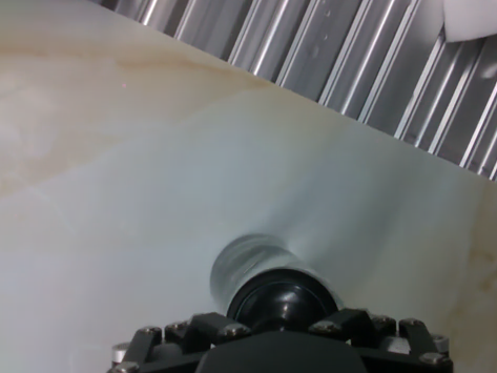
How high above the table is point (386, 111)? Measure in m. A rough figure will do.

0.00 meters

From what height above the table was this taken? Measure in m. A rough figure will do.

0.33 meters

